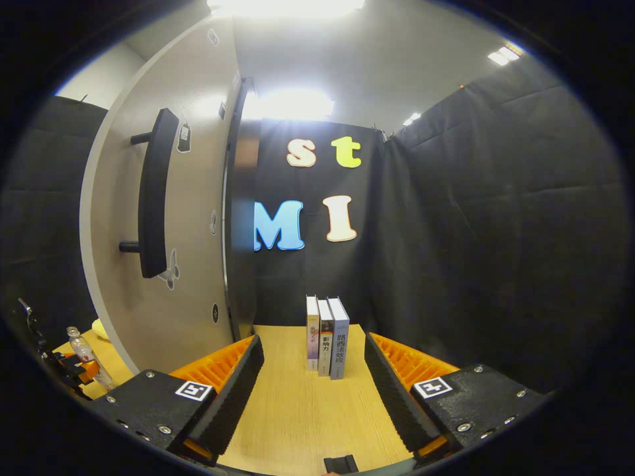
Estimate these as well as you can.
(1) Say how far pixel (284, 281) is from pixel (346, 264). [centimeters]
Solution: I'd say 34.7 cm.
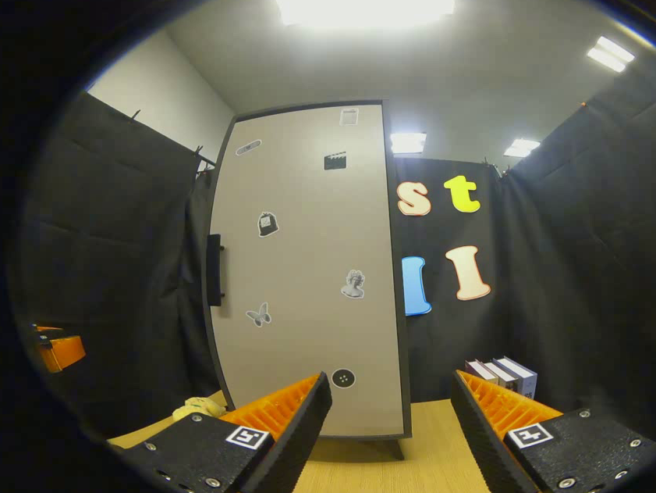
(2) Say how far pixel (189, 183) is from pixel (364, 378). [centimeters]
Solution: I'd say 154.2 cm.
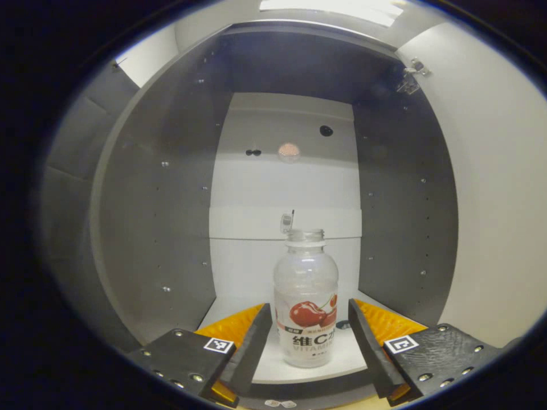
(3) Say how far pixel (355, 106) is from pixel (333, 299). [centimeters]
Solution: I'd say 54.5 cm.
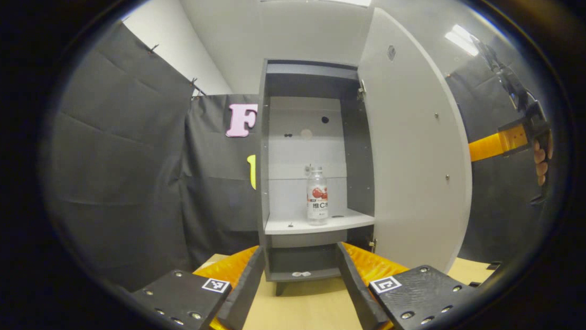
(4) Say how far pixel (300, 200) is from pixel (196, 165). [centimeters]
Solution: I'd say 75.8 cm.
